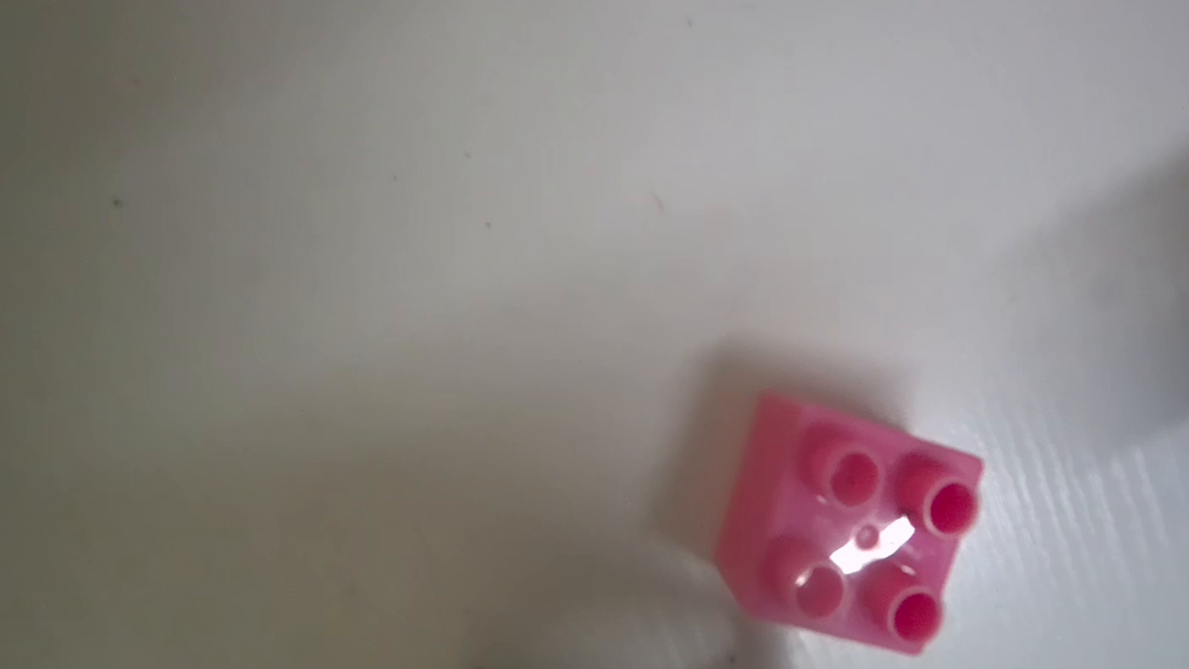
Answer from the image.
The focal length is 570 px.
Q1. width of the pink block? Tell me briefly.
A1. Best guess: 0.035 meters.

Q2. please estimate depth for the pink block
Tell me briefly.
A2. The depth is 0.086 meters.

